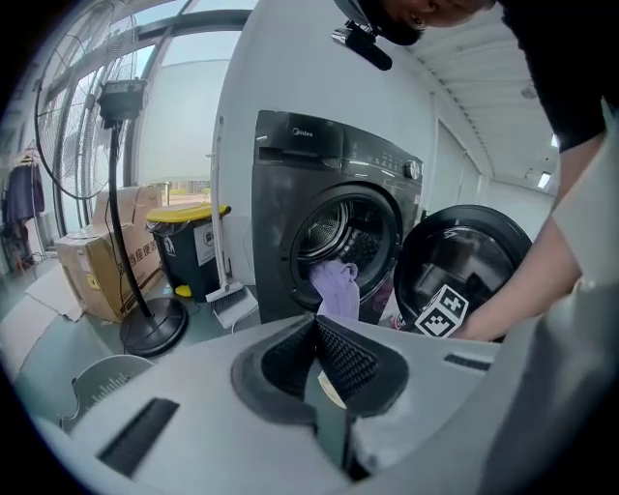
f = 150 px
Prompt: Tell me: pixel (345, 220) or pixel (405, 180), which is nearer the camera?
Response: Pixel (405, 180).

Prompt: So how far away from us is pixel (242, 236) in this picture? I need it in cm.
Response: 82.6 centimetres.

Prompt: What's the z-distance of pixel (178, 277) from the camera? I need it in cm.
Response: 70.3 centimetres.

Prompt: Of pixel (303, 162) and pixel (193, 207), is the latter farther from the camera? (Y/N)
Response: Y.

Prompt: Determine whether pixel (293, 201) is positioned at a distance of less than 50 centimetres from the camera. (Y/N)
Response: Y.

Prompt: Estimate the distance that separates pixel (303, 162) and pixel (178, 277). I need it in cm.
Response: 96.9 centimetres.

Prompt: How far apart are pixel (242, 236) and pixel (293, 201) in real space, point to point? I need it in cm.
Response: 61.8 centimetres.

